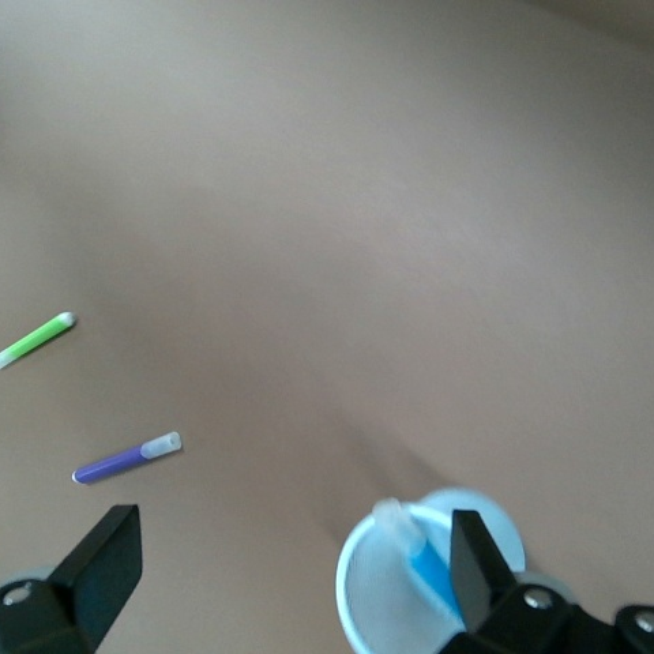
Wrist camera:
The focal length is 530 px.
Prompt: how far sideways is the cup @ (372,600) from the tool tip
Roughly is fine.
Response: My estimate is 3 centimeters right.

Prompt: How far is the cup @ (372,600) from me, looking through this camera? Roughly is fine.
Response: Estimated at 30 centimeters.

Prompt: The cup @ (372,600): how far above or below the gripper axis, as the wrist camera sees it? Roughly is fine.
Response: 11 centimeters down in the tool frame.

